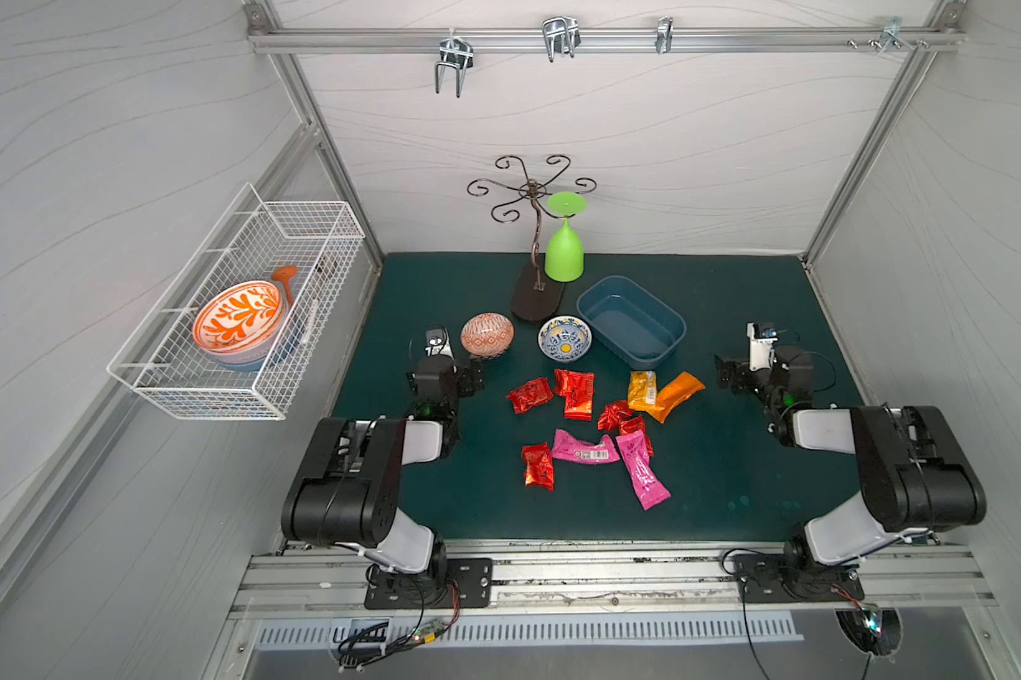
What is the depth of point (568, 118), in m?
0.959
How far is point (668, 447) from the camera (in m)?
0.899
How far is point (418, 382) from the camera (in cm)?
72.2
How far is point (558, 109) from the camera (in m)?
0.950
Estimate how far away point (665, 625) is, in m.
0.717
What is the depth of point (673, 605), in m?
0.736
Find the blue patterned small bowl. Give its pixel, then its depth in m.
(561, 337), 1.065 m
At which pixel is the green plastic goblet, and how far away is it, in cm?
(563, 258), 92.6 cm
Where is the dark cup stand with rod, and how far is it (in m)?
(536, 298), 1.138 m
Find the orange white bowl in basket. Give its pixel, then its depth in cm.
(235, 326), 65.2 cm
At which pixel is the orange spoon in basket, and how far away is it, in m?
(286, 273), 0.757 m
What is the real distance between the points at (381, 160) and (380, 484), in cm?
80.5
